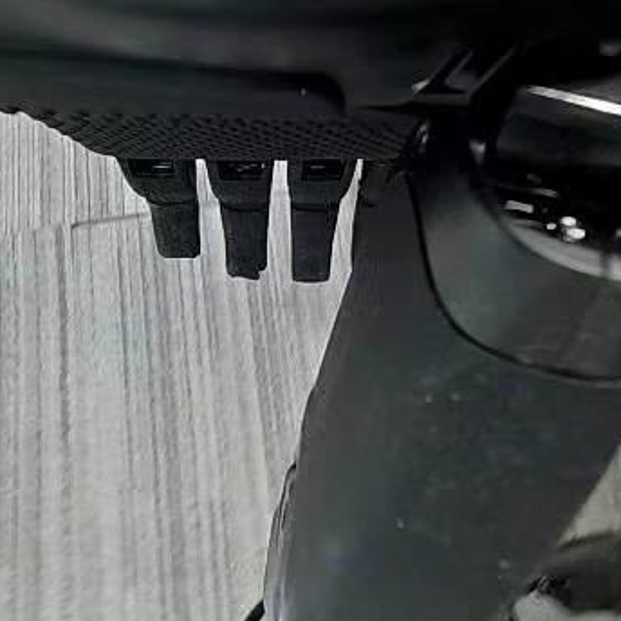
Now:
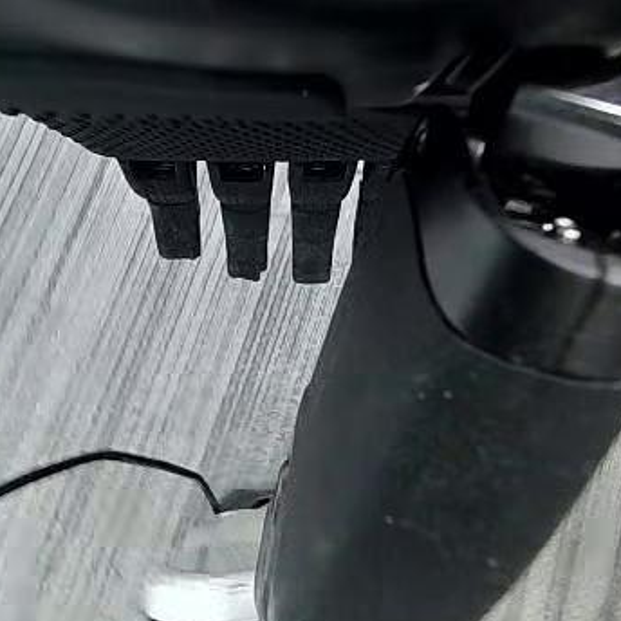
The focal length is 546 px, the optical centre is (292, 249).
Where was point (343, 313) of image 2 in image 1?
on the gripper
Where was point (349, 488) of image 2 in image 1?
on the gripper
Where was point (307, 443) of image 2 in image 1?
on the gripper
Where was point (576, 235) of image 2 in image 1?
on the gripper
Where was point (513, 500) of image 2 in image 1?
on the gripper
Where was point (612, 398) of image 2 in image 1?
on the gripper
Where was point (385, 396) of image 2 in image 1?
on the gripper
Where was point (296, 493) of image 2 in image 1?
on the gripper
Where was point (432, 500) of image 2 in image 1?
on the gripper
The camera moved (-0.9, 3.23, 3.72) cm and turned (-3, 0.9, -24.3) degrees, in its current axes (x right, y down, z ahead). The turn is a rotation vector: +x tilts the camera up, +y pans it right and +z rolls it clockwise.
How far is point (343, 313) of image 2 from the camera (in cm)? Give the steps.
Match in image 1: it moves with the camera, so can't triangulate
Depth ≈ 8.0 cm
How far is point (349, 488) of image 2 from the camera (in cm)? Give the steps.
Match in image 1: it moves with the camera, so can't triangulate
Depth ≈ 8.1 cm
